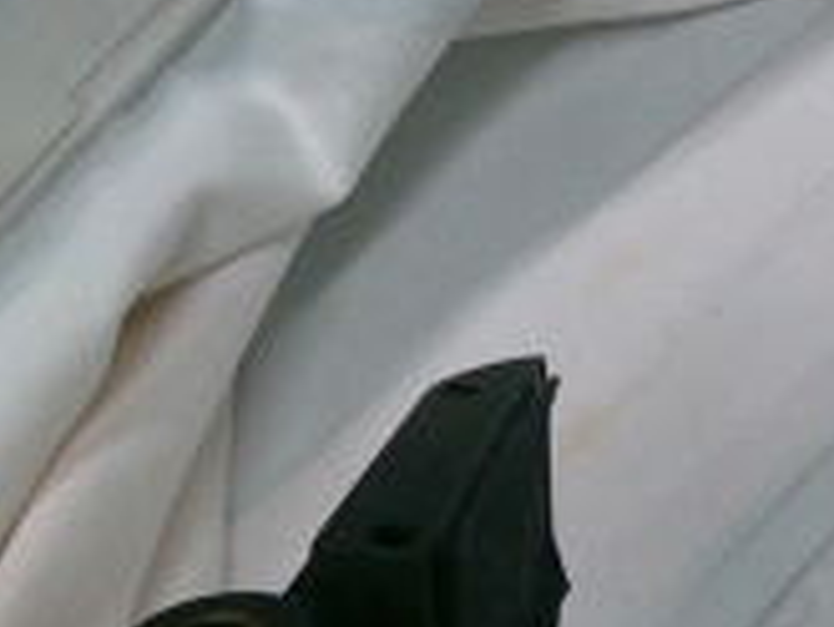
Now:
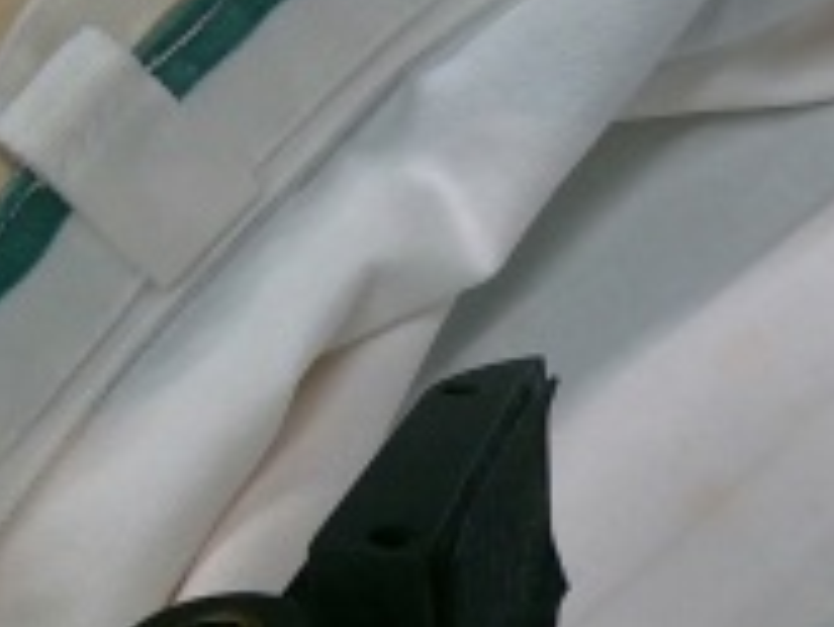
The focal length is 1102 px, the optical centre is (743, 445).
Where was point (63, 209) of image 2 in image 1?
out of view
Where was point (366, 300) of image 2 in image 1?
[201, 228]
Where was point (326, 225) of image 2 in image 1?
[152, 149]
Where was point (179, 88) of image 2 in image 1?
out of view
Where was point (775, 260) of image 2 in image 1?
[651, 177]
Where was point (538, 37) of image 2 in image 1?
out of view
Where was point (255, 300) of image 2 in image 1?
[76, 231]
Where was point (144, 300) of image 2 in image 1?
out of view
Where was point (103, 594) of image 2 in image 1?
out of view
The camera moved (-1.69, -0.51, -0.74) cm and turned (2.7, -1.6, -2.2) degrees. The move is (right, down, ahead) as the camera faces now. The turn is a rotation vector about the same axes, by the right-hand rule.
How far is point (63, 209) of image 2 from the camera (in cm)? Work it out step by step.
Same point in image 1: out of view, so can't triangulate
Depth: about 16.2 cm
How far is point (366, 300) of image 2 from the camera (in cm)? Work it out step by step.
Same point in image 1: (201, 228)
Lens distortion: small
Corrected for the turn = (201, 228) rotated by (-2.7, 1.6, 2.2) degrees = (251, 264)
Disparity in x = 251 - 366 = -115 px
Pixels from centre = 251 - 743 = -492 px
Depth = (focal length * move right - pixels from centre * move ahead) / disparity = (1102 * (-1.69) - (-492) * (-0.74)) / (-115) = (-1862.38 - 364.08) / (-115) = -2226.46 / (-115) = 19.4 cm
